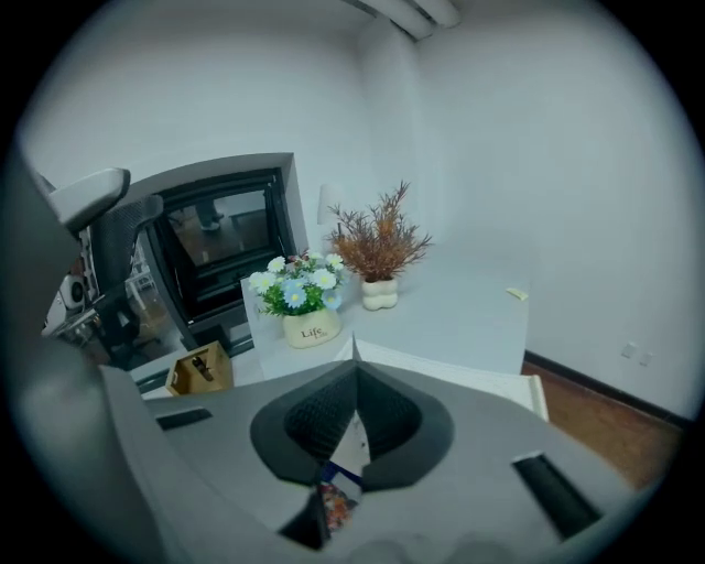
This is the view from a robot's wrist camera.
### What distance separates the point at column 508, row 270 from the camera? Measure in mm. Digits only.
519

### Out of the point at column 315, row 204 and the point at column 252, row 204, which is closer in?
point at column 315, row 204

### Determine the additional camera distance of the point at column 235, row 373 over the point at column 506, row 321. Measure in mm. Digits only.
617

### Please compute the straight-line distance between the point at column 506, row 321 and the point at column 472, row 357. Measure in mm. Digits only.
156

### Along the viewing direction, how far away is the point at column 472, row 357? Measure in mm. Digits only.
239

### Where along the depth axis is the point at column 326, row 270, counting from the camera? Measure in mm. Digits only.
265

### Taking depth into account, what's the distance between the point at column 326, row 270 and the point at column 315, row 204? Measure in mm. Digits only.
782

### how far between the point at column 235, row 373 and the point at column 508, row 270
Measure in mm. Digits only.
1651

